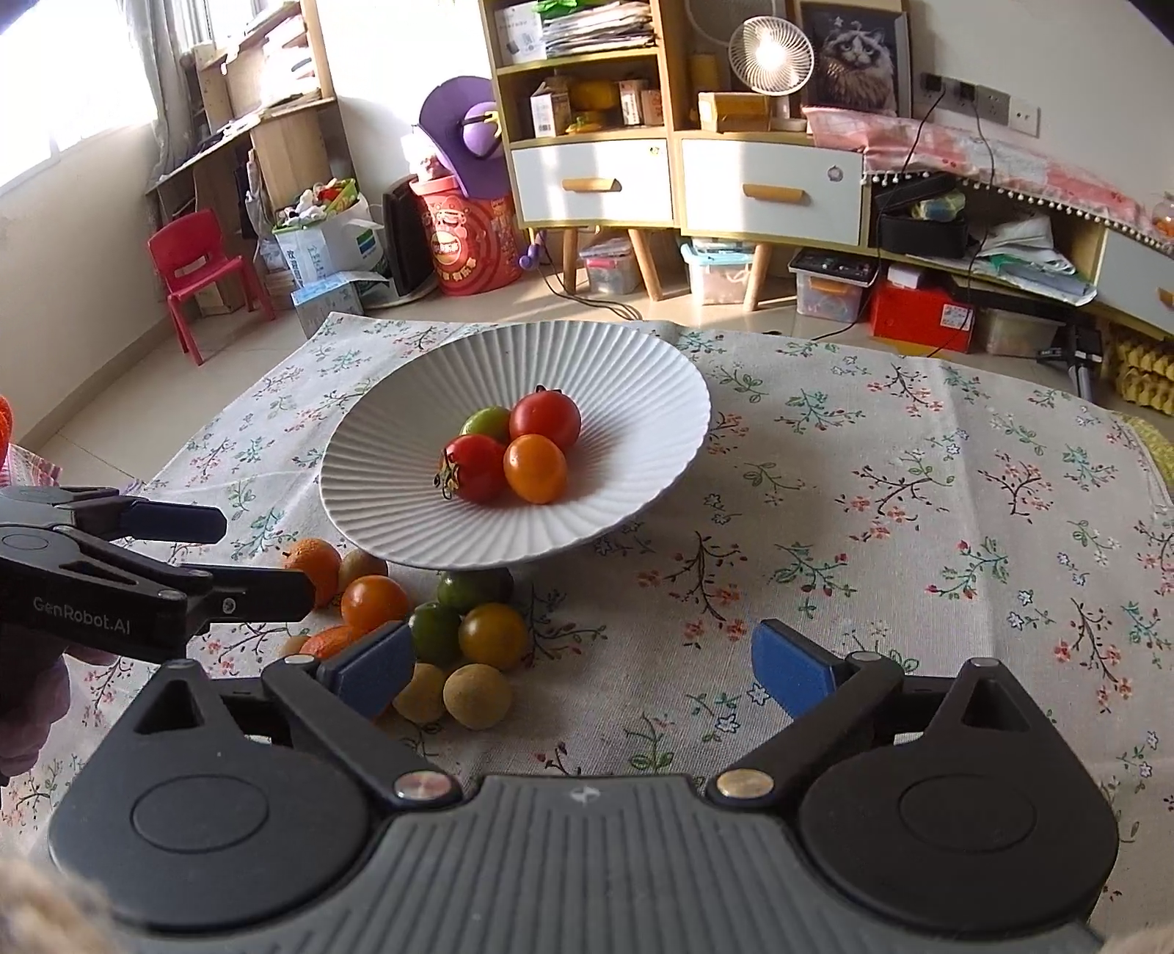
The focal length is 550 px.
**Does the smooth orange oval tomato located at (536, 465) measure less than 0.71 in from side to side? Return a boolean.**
false

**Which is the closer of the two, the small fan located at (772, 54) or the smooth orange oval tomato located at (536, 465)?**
the smooth orange oval tomato

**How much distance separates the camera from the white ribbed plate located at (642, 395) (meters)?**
about 0.300 m

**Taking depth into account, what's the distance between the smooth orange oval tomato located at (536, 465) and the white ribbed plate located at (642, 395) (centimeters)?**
about 8.0 cm

